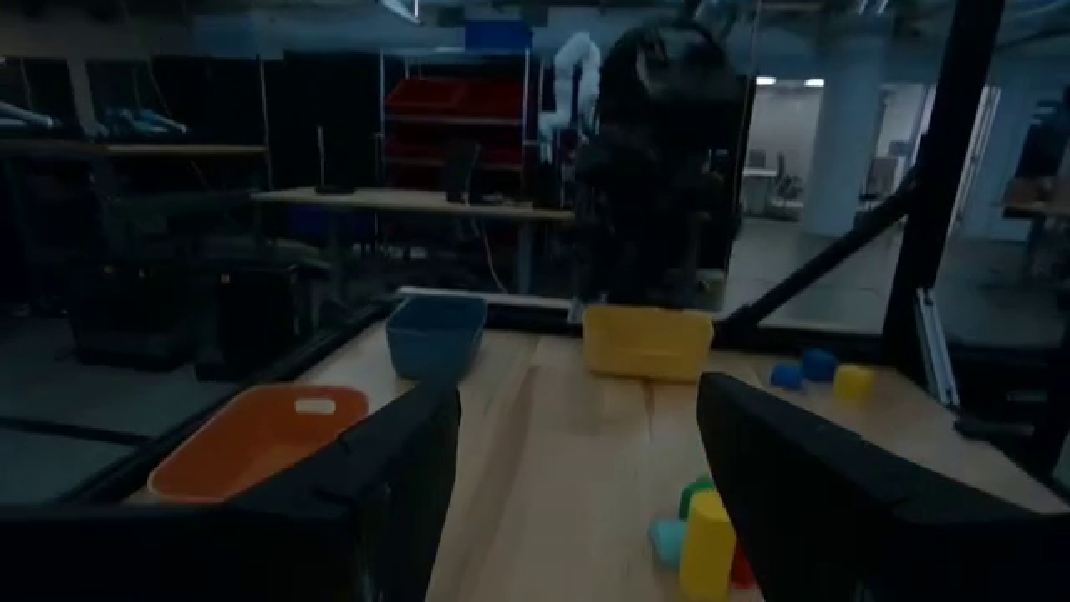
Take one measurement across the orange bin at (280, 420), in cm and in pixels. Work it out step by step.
Real size: about 14.7 cm
Edge pixels: (155, 494), (340, 386)
Size in pixels = sqrt((340 - 155)^2 + (494 - 386)^2) = 214 px
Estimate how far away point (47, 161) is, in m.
2.819
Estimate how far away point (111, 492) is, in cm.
39.1
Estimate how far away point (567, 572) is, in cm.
34.1
